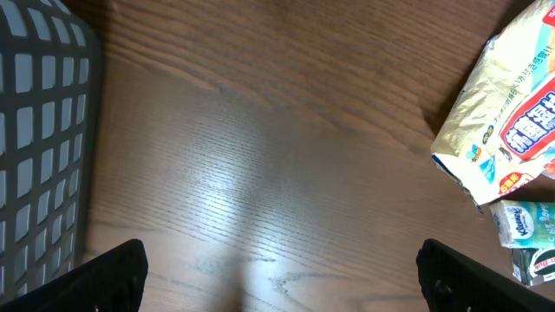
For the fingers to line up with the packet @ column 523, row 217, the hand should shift 28 cm to the right.
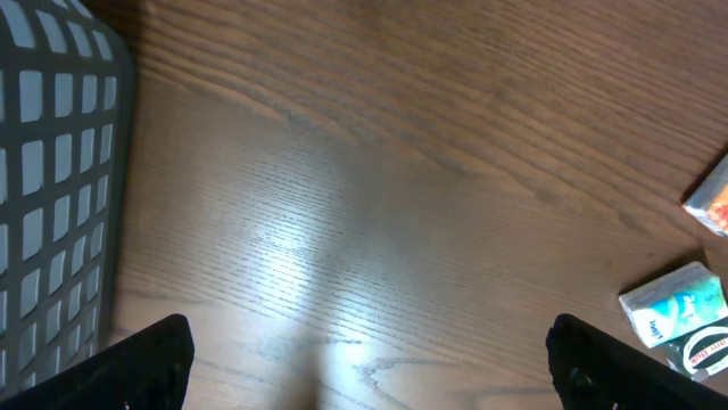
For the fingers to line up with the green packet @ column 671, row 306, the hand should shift 27 cm to the right.
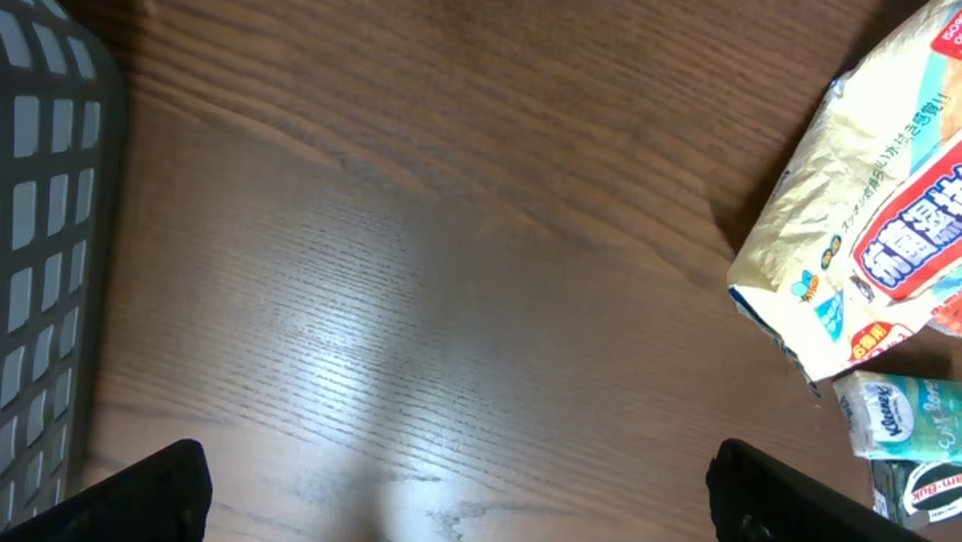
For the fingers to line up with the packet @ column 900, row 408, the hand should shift 28 cm to the right.
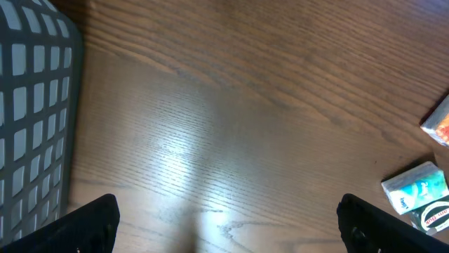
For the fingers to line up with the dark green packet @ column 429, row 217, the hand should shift 31 cm to the right.
